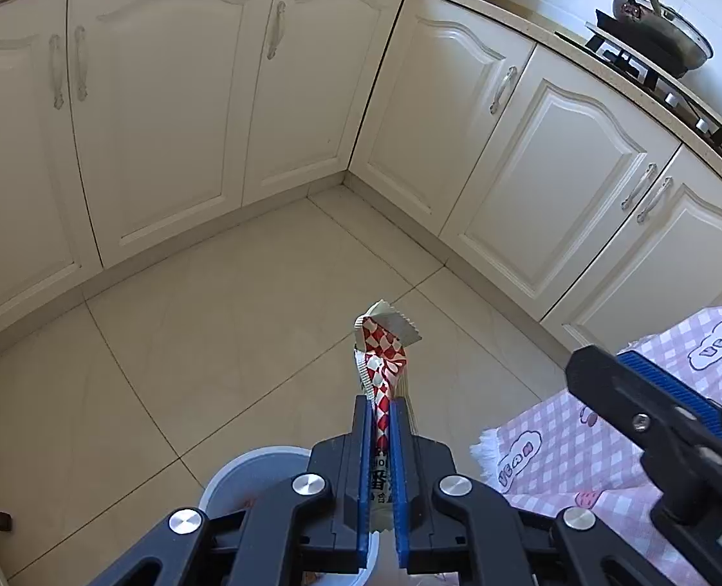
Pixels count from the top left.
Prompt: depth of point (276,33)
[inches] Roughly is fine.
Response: 29 inches

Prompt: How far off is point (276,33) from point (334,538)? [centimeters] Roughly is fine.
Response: 93 centimeters

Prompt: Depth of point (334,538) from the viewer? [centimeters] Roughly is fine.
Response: 7 centimeters

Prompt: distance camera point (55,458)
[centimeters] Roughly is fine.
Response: 59 centimeters

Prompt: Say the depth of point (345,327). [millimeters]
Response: 1014 millimeters

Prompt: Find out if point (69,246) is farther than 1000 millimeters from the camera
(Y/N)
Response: N

